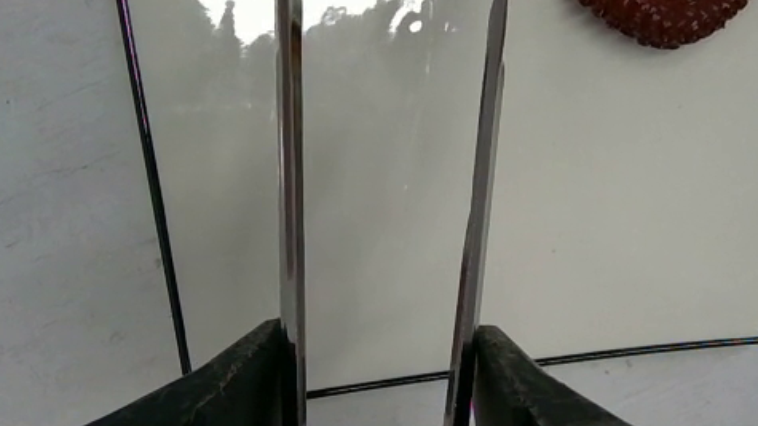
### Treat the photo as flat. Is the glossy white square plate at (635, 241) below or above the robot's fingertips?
above

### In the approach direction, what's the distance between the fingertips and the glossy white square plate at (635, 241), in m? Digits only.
0.07

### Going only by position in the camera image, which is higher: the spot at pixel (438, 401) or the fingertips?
the fingertips

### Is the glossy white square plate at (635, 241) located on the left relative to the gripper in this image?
no

